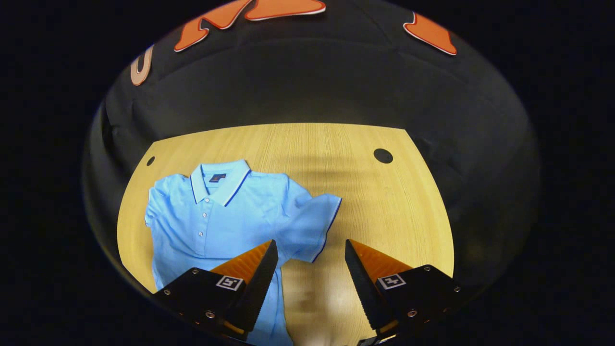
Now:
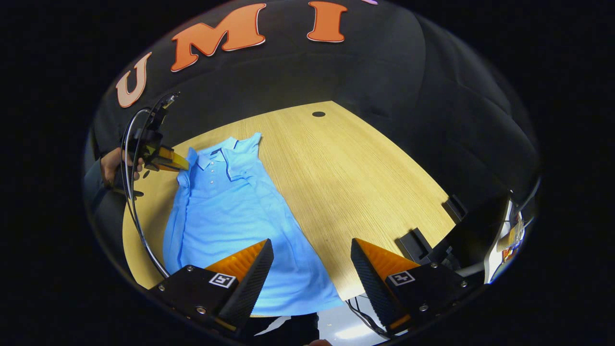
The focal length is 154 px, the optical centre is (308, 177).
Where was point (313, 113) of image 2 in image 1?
[375, 150]
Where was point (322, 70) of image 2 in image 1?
[412, 84]
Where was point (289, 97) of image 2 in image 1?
[349, 109]
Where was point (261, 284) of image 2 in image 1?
on the gripper
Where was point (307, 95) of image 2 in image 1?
[376, 113]
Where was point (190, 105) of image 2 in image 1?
[200, 93]
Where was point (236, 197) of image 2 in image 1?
hidden
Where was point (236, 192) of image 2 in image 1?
hidden
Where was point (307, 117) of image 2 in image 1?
[366, 154]
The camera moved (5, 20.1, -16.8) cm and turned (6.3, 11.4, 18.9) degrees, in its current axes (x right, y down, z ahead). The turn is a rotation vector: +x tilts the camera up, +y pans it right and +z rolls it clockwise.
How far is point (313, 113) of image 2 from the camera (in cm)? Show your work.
In image 1: (375, 150)
Lens distortion: too large to triangulate
Estimated depth ≈ 55.9 cm
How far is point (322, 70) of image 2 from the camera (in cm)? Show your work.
In image 1: (412, 84)
Lens distortion: too large to triangulate
Estimated depth ≈ 48.1 cm
